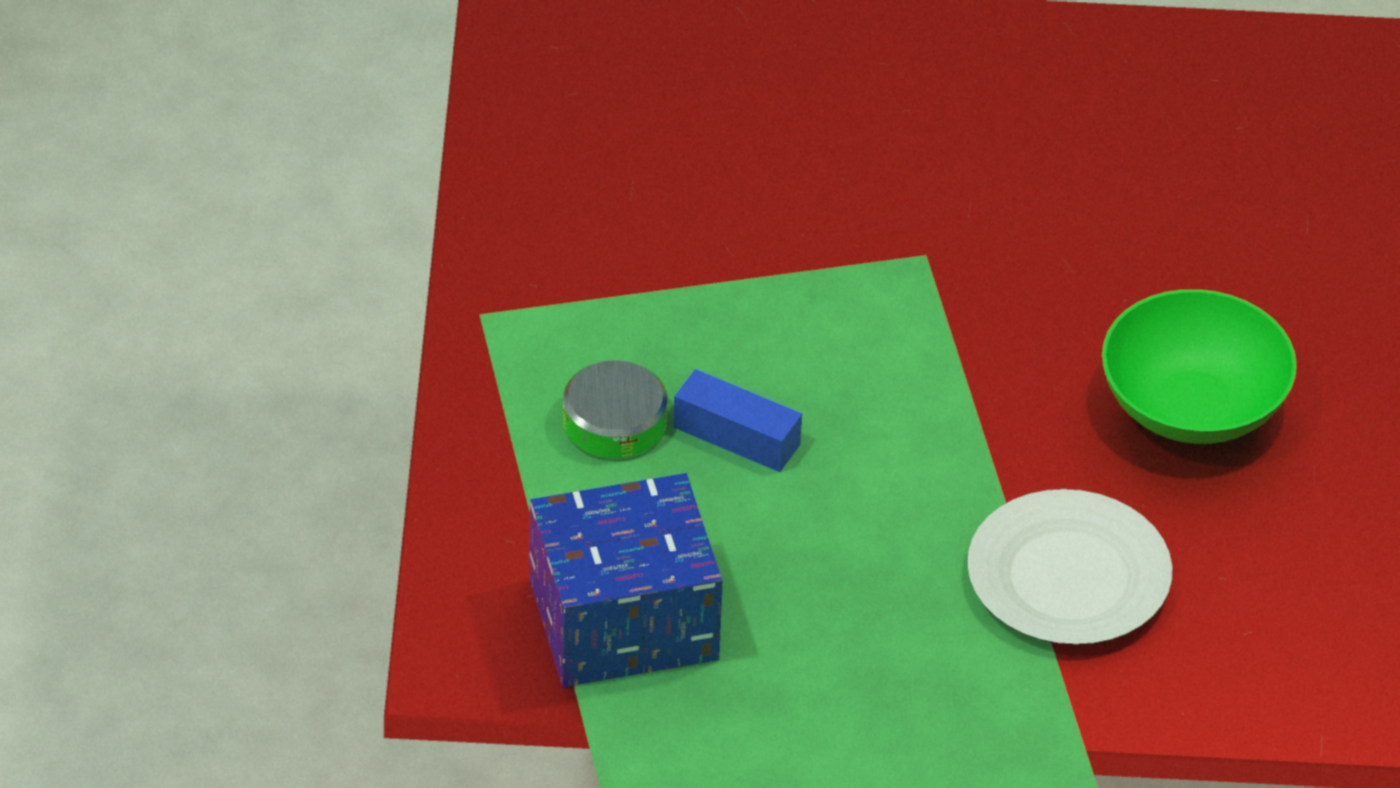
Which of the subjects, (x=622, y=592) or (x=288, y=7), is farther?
(x=288, y=7)

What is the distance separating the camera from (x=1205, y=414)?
5203 millimetres

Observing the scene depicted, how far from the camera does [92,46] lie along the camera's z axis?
6.524 m

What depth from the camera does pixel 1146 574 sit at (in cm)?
507.2

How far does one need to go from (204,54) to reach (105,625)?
0.777 metres

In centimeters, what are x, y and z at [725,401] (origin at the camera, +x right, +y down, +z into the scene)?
(2.1, 0.6, 515.2)

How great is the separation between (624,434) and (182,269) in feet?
4.178

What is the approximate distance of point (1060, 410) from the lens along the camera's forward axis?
5207 millimetres

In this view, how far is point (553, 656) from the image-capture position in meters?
5.010

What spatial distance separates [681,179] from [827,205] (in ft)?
0.415

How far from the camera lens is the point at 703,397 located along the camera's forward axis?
5.154 meters

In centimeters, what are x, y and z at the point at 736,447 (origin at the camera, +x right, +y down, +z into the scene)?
(3.0, 4.3, 515.8)

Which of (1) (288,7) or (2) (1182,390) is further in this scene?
(1) (288,7)

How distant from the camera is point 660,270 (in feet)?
17.400

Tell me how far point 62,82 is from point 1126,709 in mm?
1880

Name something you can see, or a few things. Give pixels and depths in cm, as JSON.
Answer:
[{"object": "plate", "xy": [1069, 566], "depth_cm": 508.5}, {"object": "bowl", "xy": [1198, 365], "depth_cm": 523.9}]

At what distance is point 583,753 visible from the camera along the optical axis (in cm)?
590.1
